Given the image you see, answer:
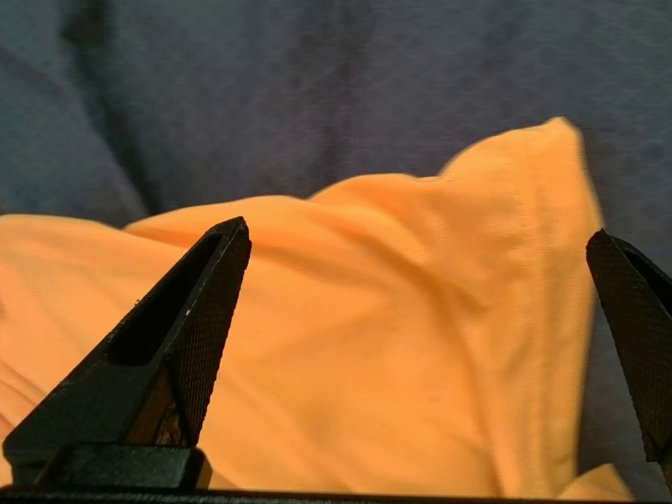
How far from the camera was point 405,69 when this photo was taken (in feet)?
0.51

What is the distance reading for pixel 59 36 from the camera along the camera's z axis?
0.21 m

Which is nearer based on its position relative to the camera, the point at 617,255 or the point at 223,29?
the point at 617,255

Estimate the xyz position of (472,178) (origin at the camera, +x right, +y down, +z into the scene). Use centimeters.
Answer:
(4.3, -2.3, 13.8)

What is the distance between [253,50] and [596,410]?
18.2 centimetres

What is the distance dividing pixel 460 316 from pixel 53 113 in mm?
207

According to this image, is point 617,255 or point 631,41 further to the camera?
point 631,41

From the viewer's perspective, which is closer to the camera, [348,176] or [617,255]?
[617,255]

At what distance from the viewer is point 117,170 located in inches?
8.17

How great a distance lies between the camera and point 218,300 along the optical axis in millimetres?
100

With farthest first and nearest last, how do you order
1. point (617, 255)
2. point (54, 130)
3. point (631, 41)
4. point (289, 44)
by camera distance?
point (54, 130) > point (289, 44) > point (631, 41) > point (617, 255)

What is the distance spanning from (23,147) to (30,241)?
0.151 ft

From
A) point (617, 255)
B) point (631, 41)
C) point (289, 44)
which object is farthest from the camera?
point (289, 44)

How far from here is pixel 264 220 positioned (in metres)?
0.17

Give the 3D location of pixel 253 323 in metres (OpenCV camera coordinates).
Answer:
(-0.030, 0.026, 0.169)

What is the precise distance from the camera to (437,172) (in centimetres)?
15.7

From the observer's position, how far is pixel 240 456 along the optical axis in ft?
0.63

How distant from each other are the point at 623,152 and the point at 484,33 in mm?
60

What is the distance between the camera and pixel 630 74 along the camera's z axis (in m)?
0.13

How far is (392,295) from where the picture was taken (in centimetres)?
15.3

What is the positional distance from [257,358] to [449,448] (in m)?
0.08

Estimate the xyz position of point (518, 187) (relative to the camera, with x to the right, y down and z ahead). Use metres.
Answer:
(0.057, -0.020, 0.135)

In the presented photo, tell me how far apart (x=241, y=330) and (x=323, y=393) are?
0.04m
